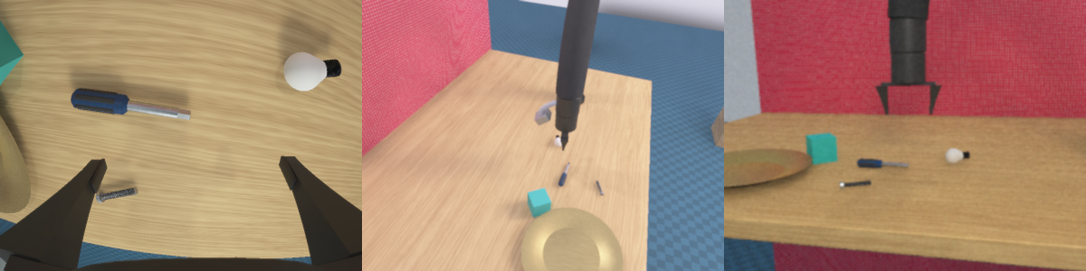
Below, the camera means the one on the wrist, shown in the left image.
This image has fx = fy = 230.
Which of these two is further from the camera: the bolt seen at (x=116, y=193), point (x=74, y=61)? the bolt seen at (x=116, y=193)
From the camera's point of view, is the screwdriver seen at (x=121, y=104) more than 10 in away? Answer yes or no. no
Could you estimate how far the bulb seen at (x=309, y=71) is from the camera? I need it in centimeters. 13.3 cm
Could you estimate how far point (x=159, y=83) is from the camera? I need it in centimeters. 17.4 cm
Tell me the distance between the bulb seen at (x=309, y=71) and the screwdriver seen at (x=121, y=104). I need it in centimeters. 13.5 cm
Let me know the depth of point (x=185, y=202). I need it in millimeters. 248 mm
